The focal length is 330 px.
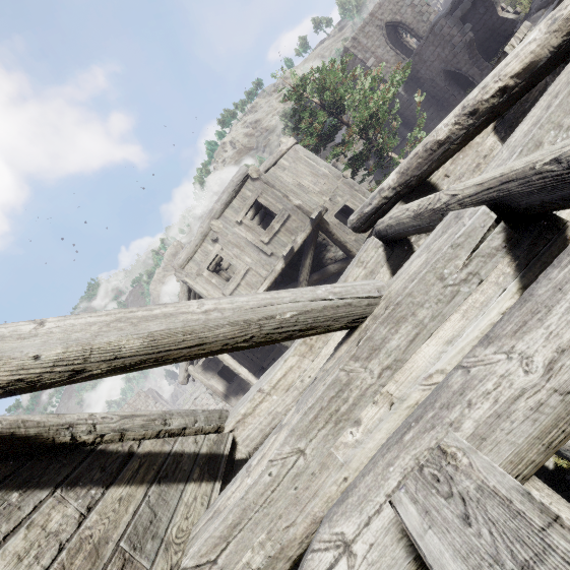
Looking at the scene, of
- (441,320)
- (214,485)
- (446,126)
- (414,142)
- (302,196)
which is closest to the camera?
(441,320)

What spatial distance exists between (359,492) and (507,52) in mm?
6405

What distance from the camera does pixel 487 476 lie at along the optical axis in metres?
1.06

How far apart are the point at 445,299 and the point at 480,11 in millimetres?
27632

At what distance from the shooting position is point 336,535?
53.5 inches

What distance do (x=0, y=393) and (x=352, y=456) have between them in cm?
256

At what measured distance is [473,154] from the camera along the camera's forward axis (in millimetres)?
5354

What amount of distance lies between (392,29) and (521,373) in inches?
1410

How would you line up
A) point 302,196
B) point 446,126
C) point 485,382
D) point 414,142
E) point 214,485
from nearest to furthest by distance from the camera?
point 485,382 < point 214,485 < point 446,126 < point 302,196 < point 414,142

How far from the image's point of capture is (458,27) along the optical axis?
1970 cm

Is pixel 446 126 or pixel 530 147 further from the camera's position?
pixel 446 126

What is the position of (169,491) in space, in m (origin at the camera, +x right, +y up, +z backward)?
(-1.28, -2.28, -3.45)

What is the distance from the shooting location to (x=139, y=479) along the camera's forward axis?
3331 millimetres

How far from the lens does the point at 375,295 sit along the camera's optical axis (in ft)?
9.90

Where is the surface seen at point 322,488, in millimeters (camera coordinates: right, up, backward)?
(319, -1752, -2747)

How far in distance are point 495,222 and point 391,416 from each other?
1.82m

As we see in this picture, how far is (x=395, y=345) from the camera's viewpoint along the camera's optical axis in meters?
2.77

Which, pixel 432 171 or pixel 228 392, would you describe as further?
pixel 228 392

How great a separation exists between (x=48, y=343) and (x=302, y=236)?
9.91 metres

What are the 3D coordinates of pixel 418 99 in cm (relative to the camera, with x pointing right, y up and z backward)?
(584, 817, -1496)

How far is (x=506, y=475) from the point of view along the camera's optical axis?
1.01m

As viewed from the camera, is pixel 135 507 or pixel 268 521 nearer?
pixel 268 521

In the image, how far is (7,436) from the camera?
2.65 metres
